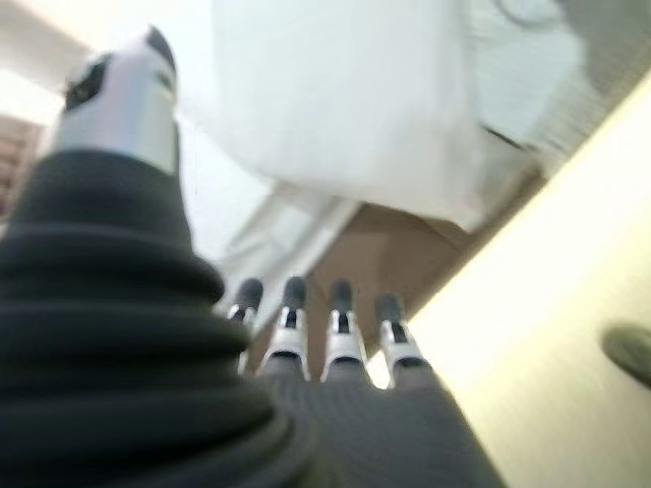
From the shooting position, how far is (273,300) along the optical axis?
57.3 centimetres

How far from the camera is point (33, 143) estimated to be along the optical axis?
4.729 feet

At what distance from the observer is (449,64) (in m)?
0.289

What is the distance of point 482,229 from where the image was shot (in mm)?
395

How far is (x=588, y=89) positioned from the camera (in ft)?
1.038

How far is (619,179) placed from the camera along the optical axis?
447 millimetres

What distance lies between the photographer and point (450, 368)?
0.563 meters

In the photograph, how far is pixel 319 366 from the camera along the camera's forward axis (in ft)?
1.711
